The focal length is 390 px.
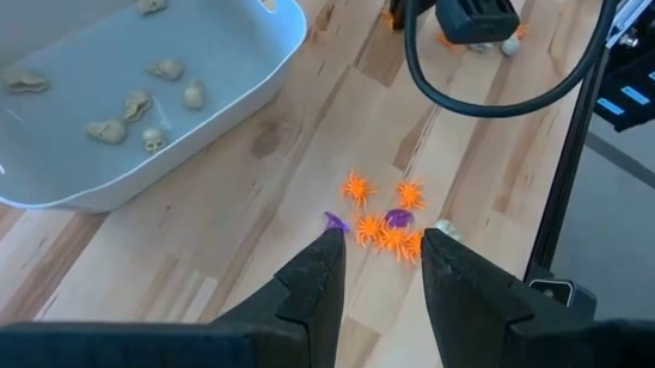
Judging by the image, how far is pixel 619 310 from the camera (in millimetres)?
1322

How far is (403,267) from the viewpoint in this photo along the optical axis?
1.015 ft

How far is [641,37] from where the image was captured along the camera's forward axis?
0.49 m

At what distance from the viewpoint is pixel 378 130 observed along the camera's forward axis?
333 mm

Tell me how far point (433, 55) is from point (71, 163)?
1.019 feet

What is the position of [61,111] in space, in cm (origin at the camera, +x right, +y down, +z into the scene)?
(-18.5, -5.1, 28.0)

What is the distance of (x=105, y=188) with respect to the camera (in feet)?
0.71

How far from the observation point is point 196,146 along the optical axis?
0.27 m

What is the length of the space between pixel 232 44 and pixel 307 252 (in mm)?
275

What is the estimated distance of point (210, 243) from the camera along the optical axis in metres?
0.28

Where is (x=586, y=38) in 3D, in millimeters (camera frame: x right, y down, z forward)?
(294, -165, 417)

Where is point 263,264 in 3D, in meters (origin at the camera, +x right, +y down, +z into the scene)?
(-0.046, 0.059, 0.287)

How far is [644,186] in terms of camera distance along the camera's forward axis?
148.4 centimetres

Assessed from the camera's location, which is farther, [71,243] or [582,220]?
[582,220]

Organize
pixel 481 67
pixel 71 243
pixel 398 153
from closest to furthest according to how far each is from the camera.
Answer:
pixel 71 243, pixel 398 153, pixel 481 67

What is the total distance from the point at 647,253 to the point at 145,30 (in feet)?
5.93

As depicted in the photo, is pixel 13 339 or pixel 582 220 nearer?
pixel 13 339

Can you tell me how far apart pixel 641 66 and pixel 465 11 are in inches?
17.51

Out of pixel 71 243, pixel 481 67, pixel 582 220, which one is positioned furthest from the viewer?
pixel 582 220

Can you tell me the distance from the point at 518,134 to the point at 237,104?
268 millimetres

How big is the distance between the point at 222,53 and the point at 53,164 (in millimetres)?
144

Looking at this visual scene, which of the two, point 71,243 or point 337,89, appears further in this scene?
point 337,89

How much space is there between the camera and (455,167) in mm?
341
